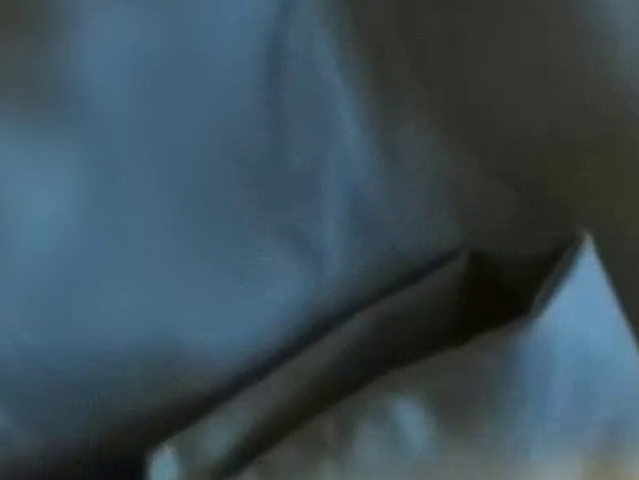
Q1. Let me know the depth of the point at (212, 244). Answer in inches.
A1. 6.7

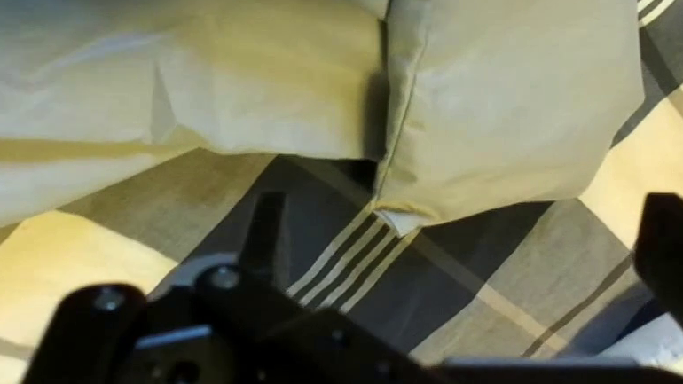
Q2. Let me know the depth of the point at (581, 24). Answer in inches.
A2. 10.8

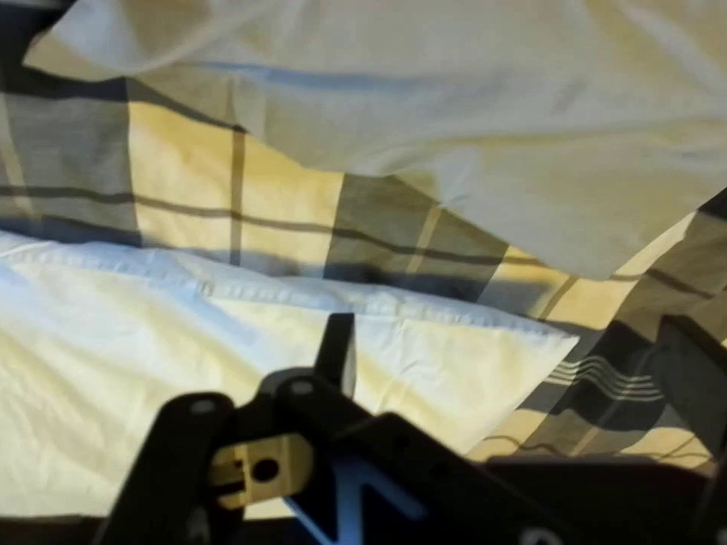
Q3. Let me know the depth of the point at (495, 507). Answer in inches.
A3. 2.9

